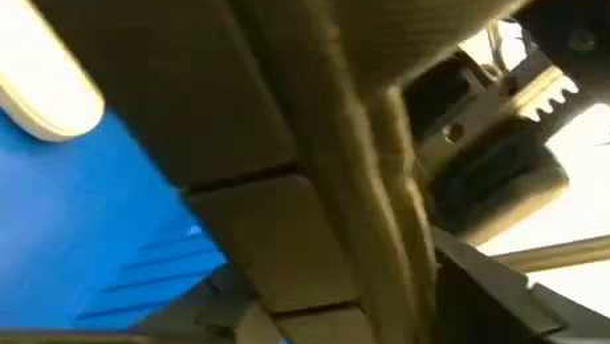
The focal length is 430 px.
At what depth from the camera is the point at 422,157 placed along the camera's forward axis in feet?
0.50

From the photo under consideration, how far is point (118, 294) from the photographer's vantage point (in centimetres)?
37.0

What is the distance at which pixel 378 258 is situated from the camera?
66 mm

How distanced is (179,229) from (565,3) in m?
0.41

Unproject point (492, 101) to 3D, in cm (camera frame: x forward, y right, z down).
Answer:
(13.8, 6.1, -2.3)

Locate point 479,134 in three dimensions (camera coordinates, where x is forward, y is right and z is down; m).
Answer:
(0.140, 0.057, -0.012)

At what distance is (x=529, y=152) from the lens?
0.437ft

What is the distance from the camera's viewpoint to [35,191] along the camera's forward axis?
0.34 metres

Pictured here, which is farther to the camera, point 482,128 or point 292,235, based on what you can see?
point 482,128

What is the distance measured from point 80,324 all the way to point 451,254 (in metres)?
0.35

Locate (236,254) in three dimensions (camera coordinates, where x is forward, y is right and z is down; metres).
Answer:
(0.066, -0.010, 0.013)

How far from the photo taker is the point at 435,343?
8.3 centimetres

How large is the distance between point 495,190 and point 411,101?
0.152 ft

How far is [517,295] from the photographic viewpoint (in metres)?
0.07

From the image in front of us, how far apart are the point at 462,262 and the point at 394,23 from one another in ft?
0.16

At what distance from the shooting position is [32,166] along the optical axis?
0.34m

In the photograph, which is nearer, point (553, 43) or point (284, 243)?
point (284, 243)

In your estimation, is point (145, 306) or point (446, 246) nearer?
point (446, 246)

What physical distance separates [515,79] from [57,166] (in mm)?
359

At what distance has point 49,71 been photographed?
13.65 inches

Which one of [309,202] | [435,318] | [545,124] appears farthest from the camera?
[545,124]

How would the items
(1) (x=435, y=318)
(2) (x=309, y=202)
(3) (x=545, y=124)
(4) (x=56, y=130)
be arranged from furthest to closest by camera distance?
1. (4) (x=56, y=130)
2. (3) (x=545, y=124)
3. (1) (x=435, y=318)
4. (2) (x=309, y=202)
